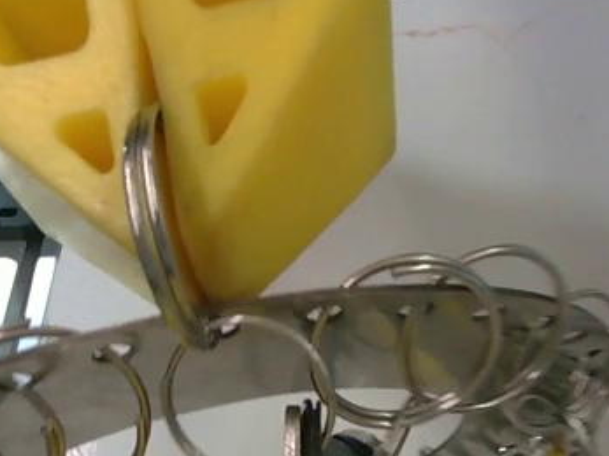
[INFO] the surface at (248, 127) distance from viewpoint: 0.063 metres
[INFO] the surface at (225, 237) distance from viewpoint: 0.063 metres
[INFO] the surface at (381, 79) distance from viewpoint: 0.073 metres
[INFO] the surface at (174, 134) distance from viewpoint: 0.063 metres
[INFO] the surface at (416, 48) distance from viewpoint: 0.434 metres
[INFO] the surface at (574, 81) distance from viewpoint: 0.414 metres
